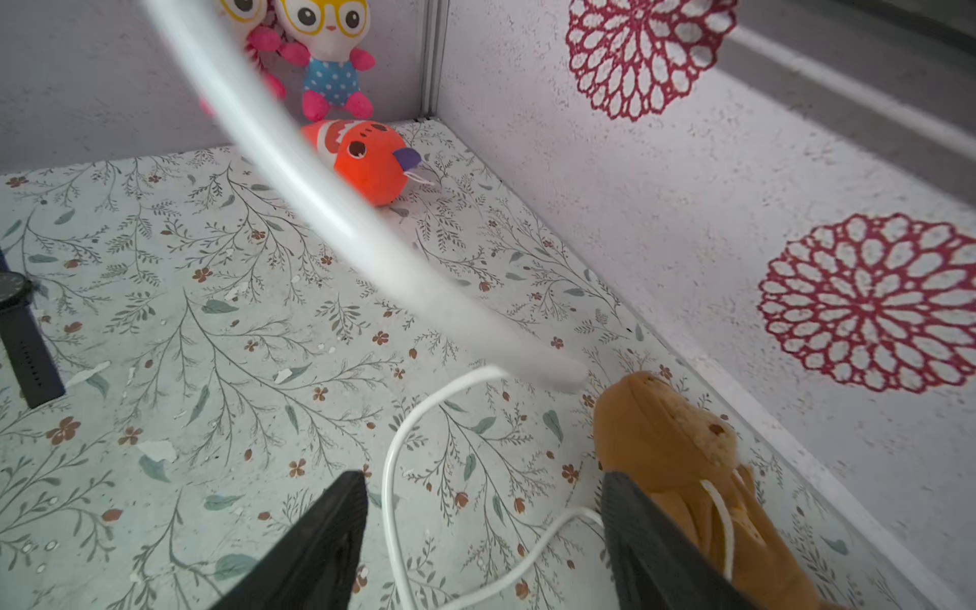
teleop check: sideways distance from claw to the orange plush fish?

0.151 m to the left.

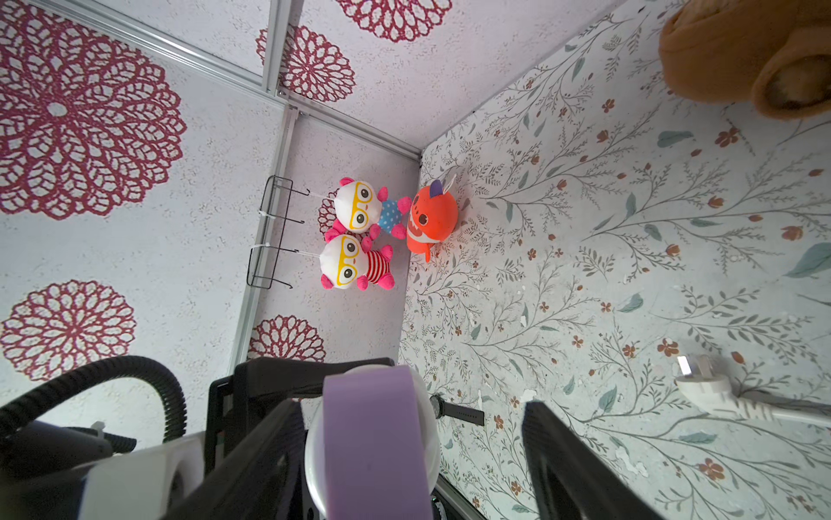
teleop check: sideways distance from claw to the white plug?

0.241 m to the right.

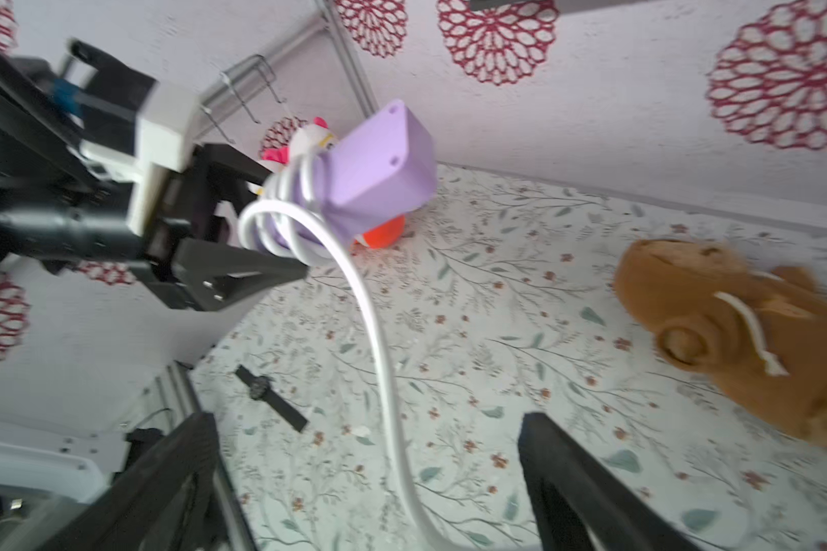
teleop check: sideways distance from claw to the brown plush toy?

0.334 m to the right.

